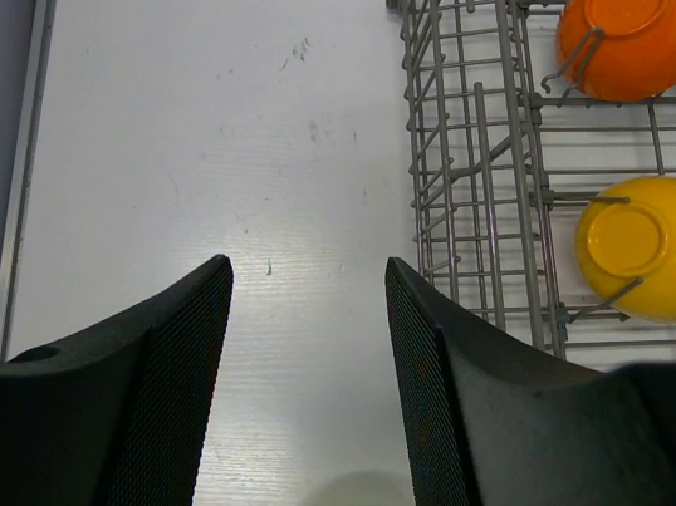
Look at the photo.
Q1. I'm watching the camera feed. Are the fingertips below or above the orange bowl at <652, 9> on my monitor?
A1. below

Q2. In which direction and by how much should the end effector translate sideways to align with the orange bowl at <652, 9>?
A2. right: 0.241 m

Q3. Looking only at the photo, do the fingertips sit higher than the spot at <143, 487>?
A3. yes

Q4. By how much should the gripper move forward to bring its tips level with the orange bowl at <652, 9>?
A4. 0.260 m

